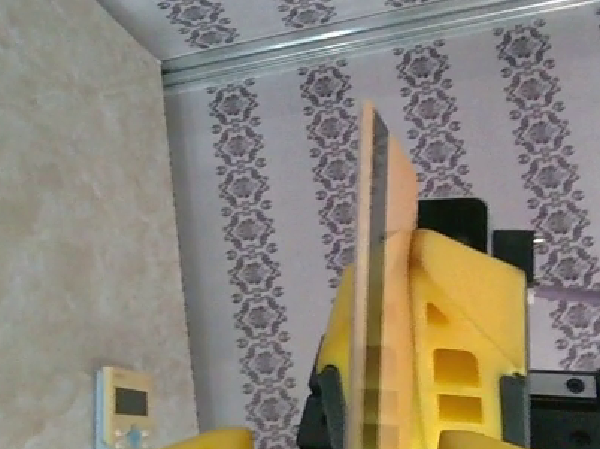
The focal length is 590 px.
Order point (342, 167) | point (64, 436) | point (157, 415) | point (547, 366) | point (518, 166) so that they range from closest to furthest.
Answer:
1. point (64, 436)
2. point (157, 415)
3. point (547, 366)
4. point (518, 166)
5. point (342, 167)

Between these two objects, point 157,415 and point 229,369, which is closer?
point 157,415

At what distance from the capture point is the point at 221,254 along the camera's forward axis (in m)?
0.801

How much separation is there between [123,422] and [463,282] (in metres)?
0.448

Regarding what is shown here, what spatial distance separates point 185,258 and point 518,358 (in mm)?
694

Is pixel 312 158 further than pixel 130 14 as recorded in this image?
Yes

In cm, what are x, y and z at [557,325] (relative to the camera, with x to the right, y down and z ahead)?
(31.5, 12.4, 69.3)

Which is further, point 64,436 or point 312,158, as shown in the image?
point 312,158

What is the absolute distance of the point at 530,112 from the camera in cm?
74.7

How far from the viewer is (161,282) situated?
2.210ft

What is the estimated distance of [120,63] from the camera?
2.195 feet

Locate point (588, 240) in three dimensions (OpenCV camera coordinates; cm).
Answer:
(35.8, 2.0, 70.3)

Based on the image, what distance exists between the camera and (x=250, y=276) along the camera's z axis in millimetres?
789

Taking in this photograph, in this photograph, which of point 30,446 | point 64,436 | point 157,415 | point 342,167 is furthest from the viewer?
point 342,167

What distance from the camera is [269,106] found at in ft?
2.716

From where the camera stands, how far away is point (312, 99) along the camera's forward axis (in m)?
0.816

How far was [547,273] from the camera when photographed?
2.319ft

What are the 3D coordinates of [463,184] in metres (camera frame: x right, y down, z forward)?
(0.212, -0.052, 0.750)

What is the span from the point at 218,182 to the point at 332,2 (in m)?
0.281

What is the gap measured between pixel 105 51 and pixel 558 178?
55.4 cm

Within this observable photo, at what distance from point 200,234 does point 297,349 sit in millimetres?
204

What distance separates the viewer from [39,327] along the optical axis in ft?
1.471

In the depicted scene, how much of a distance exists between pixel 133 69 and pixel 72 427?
41.5cm
